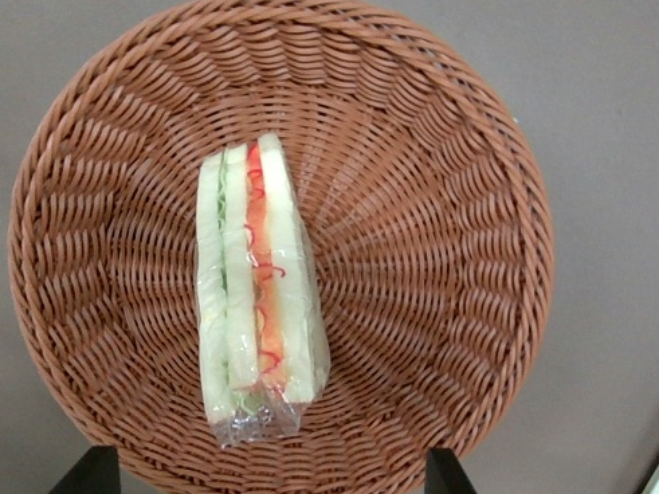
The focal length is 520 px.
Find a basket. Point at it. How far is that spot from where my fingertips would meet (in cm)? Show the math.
Where the fingertips would meet: pixel (276, 455), depth ≈ 16.3 cm
Basket: pixel (416, 180), depth ≈ 30.4 cm
Forward = object depth − fingertip depth = 30.4 − 16.3 = 14.1 cm
Right of the fingertips ≈ 7.1 cm
Down from the fingertips ≈ -11.6 cm
Total distance = √(forward² + right² + down²) = √(14.1² + 7.1² + (-11.6)²) = 19.6 cm
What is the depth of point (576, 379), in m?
0.349
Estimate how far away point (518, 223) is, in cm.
26.9
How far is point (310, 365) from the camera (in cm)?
22.2
